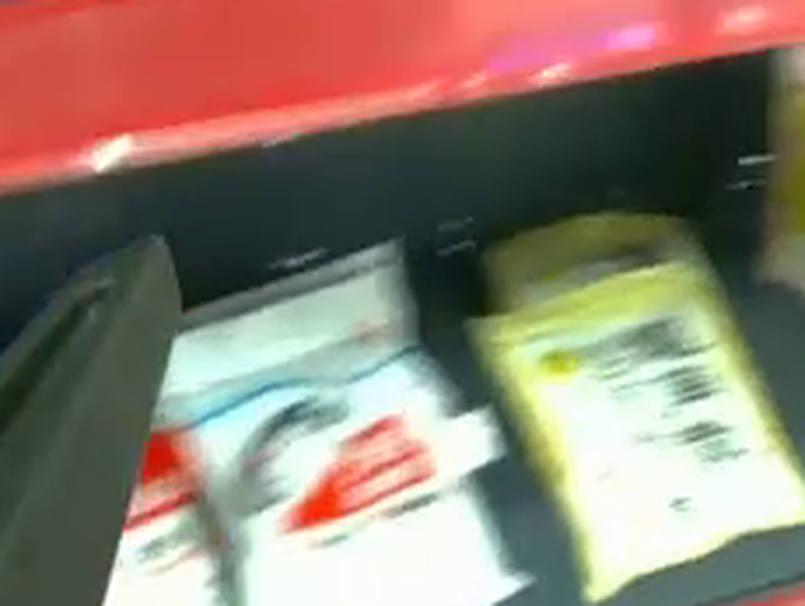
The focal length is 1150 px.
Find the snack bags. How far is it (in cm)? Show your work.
Pixel: (645, 404)
Edge pixels: (519, 441), (743, 343)
Span in pixels = sqrt((743 - 519)^2 + (441 - 343)^2) = 244 px
Real span: about 14.5 cm
Distance = focal length * real span / span in pixels = 1150 * 14.5 / 244 = 68.3 cm
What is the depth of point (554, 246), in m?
0.74
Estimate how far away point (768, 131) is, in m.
0.76
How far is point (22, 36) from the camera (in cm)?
24.9
